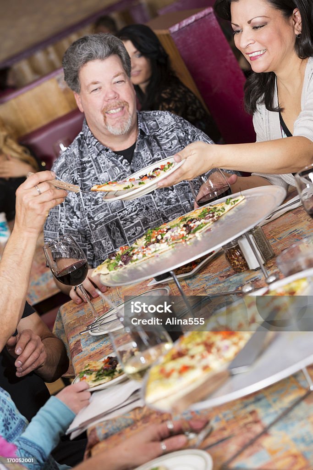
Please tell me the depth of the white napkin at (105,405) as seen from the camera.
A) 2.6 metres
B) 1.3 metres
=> B
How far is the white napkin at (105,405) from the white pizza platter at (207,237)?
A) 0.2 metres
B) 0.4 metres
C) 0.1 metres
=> B
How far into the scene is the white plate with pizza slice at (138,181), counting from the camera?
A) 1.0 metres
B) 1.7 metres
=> B
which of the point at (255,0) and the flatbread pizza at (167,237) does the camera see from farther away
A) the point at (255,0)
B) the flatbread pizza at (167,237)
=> A
